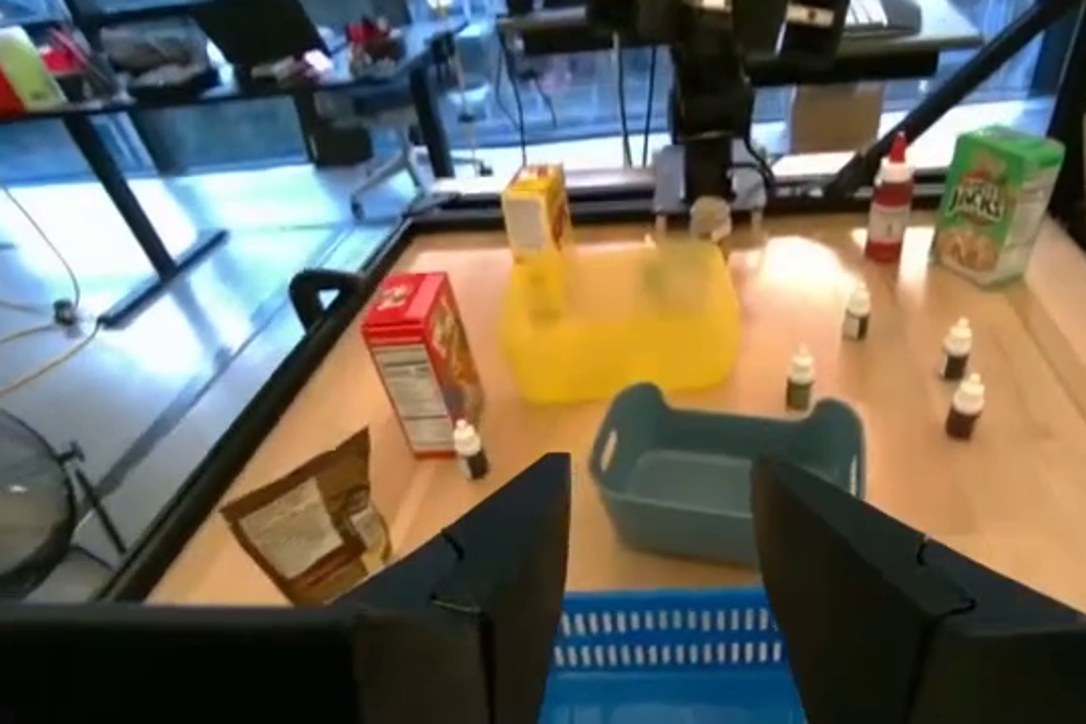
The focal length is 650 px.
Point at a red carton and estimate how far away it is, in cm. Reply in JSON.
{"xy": [413, 328], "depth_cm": 42.0}
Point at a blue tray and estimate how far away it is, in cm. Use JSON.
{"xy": [666, 654], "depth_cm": 33.0}
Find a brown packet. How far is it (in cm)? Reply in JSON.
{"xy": [304, 523], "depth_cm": 35.6}
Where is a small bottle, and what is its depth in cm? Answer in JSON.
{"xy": [970, 393], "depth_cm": 42.6}
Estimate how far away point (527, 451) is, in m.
0.49
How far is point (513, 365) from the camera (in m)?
0.50
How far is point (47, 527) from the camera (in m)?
1.41
